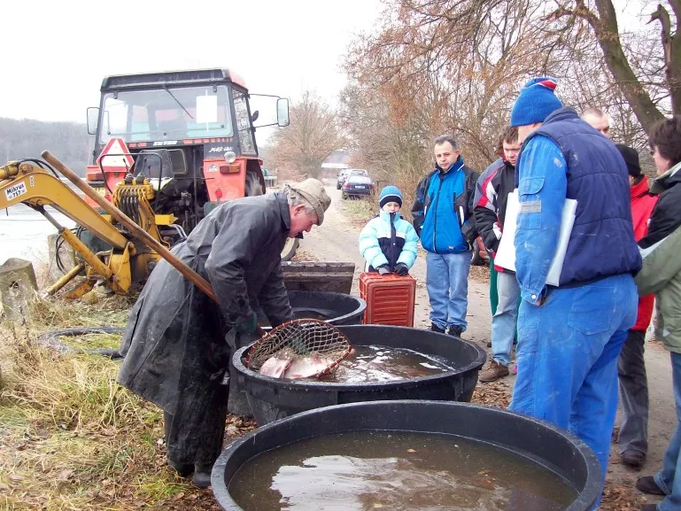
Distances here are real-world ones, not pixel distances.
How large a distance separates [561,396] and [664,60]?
21.8 ft

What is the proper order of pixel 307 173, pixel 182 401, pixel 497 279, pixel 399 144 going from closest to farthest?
pixel 182 401
pixel 497 279
pixel 399 144
pixel 307 173

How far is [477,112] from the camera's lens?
11.4m

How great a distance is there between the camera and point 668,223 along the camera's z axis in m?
2.82

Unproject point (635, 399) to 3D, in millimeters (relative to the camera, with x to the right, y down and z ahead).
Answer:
(1710, 837, 3450)

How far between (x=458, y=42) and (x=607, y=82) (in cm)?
218

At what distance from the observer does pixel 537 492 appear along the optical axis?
6.89 ft

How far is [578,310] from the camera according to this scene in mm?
2422

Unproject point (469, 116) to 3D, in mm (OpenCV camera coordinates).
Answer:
(2515, -2705, 11552)

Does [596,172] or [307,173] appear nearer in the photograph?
[596,172]

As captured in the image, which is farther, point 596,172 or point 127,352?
point 127,352

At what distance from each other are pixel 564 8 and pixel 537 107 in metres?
5.94

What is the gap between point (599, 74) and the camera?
8727mm

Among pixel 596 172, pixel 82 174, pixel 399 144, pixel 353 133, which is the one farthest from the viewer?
pixel 353 133

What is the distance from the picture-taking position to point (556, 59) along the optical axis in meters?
8.45

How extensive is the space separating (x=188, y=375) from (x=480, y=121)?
9533 millimetres

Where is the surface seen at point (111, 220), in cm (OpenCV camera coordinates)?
(-259, -40, 668)

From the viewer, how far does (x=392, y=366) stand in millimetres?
3767

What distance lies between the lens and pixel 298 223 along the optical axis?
295 centimetres

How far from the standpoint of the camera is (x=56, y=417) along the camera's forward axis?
3.96 m

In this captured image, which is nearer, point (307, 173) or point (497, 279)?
point (497, 279)

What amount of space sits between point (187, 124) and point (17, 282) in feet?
9.75

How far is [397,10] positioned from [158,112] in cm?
405
